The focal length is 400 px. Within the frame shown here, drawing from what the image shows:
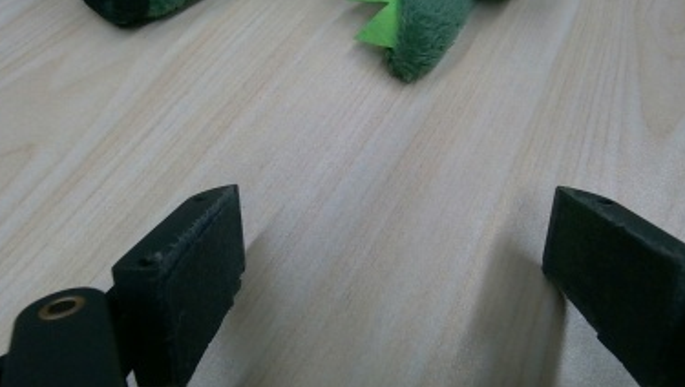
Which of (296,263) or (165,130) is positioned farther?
(165,130)

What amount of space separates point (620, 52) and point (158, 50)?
0.165 meters

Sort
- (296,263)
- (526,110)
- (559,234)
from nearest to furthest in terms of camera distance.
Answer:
1. (559,234)
2. (296,263)
3. (526,110)

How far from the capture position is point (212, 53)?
0.139 metres

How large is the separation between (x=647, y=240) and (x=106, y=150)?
0.445 ft

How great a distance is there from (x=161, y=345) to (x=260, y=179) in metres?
0.059

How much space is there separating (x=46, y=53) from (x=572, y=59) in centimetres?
18.5

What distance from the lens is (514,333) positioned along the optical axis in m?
0.094

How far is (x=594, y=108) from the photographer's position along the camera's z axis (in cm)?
12.4

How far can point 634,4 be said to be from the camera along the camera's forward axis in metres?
0.146

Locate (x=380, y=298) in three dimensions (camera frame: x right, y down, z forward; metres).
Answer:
(0.010, 0.026, 0.099)

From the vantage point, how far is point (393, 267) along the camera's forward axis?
0.335ft

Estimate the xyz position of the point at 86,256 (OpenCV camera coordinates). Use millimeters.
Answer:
(-67, 17, 106)

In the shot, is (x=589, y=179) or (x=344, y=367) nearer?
(x=344, y=367)

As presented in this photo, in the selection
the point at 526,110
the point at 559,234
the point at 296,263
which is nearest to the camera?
the point at 559,234

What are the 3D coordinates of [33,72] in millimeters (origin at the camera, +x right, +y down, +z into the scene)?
(-105, -42, 137)

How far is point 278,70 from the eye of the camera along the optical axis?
135 mm

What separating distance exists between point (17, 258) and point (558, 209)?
13.4cm

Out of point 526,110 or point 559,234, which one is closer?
point 559,234

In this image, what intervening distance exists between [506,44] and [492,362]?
0.350ft

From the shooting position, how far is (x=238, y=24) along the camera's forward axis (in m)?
0.146

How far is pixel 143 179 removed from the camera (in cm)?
11.6

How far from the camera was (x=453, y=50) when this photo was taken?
13.7 cm
